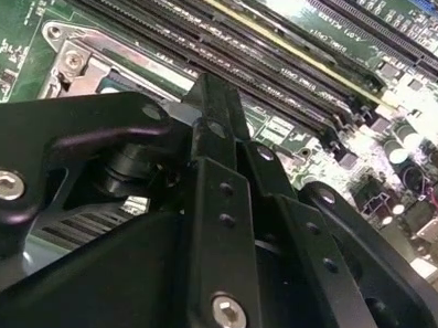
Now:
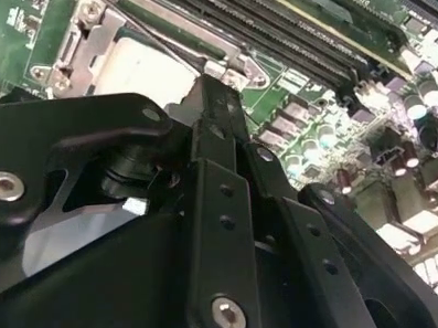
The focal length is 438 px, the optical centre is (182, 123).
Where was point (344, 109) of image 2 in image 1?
[330, 156]
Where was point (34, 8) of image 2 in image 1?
[11, 61]
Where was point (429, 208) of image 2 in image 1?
[420, 255]
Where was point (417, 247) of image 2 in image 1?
hidden
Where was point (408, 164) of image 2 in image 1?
[394, 210]
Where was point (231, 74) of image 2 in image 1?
hidden
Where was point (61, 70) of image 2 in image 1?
hidden
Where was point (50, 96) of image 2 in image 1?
hidden
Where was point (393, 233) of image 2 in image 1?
hidden
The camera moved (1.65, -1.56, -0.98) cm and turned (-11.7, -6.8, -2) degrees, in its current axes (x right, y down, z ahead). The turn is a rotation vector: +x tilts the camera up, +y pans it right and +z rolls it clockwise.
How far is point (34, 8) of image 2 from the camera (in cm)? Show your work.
In image 1: (11, 61)
Lens distortion: small
With the camera's turn undone = (11, 61) rotated by (11.7, 6.8, 2) degrees = (65, -35)
Disparity in y = -35 − 8 = -43 px
Pixels from centre = -35 − 123 = -158 px
Depth = (focal length × move down − pixels from centre × move ahead) / disparity = (438 × (-1.56) − (-158) × (-0.98)) / (-43) = (-683.28 − 154.84) / (-43) = -838.12 / (-43) = 19.5 cm
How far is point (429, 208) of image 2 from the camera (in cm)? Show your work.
In image 1: (420, 255)
Lens distortion: small
With the camera's turn undone = (420, 255) rotated by (11.7, 6.8, 2) degrees = (477, 177)
Disparity in x = 477 − 429 = 48 px
Pixels from centre = 477 − 182 = 295 px
Depth = (focal length × move right − pixels from centre × move ahead) / disparity = (438 × 1.65 − 295 × (-0.98)) / 48 = (722.7 − (-289.1)) / 48 = 1011.8 / 48 = 21.1 cm
